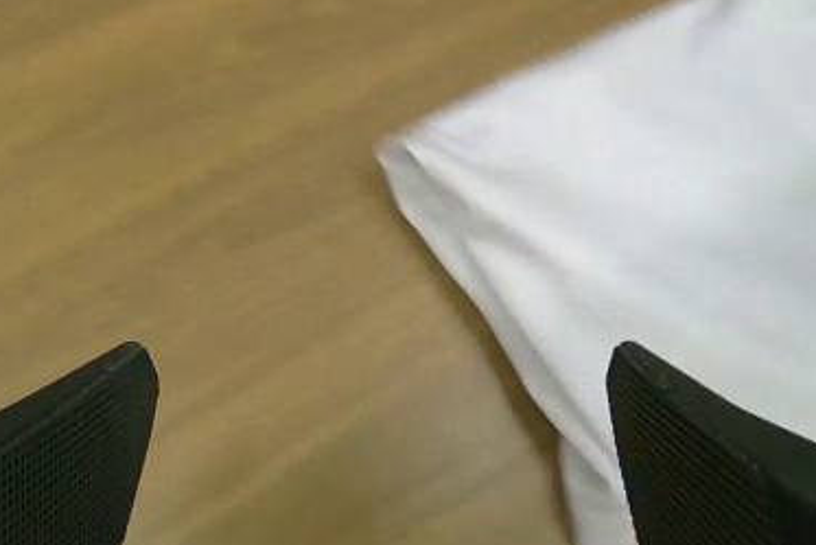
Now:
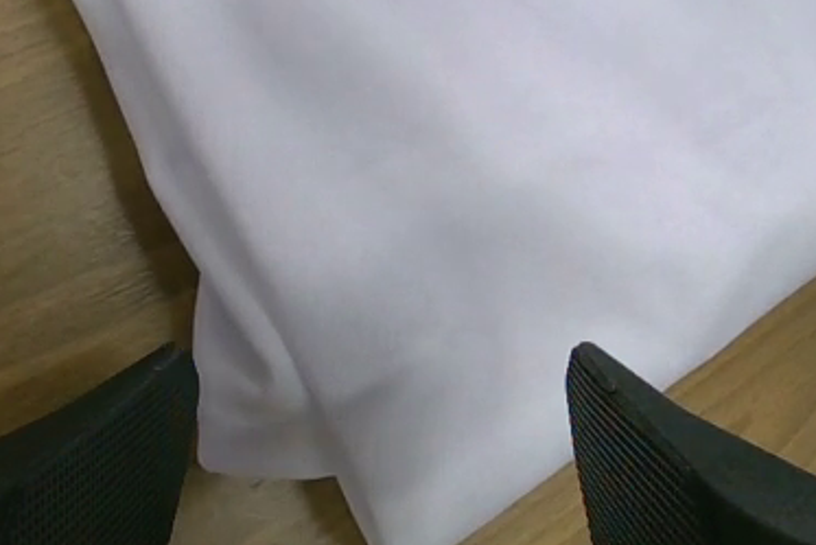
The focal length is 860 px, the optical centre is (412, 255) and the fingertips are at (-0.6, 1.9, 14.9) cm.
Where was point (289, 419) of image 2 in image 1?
[621, 507]
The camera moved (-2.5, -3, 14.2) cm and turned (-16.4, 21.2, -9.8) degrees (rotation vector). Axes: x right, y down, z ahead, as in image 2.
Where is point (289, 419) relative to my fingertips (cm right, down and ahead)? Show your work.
Same point in image 1: (621, 507)
Lens distortion: small
With the camera's turn undone = (621, 507) rotated by (16.4, -21.2, 9.8) degrees = (273, 254)
Shift in y = 254 - 419 = -165 px
Pixels from centre = 254 - 255 = -1 px
Depth = (focal length × move down - pixels from centre × move ahead) / shift = (860 × (-3) - (-1) × 14.2) / (-165) = (-2580 - (-14.2)) / (-165) = -2565.8 / (-165) = 15.6 cm
Right of the camera = (x - centre x) × depth / focal length = (289 - 412) × 15.6 / 860 = -2.2 cm
Down from the camera = (y - centre y) × depth / focal length = (419 - 255) × 15.6 / 860 = 3.0 cm
Offset = (right, down, depth) - fingertips = (-2.2, 3.0, 15.6) - (-0.6, 1.9, 14.9) = (-1.6, 1.1, 0.7) cm
Would the fingertips close on that exact spot? maybe
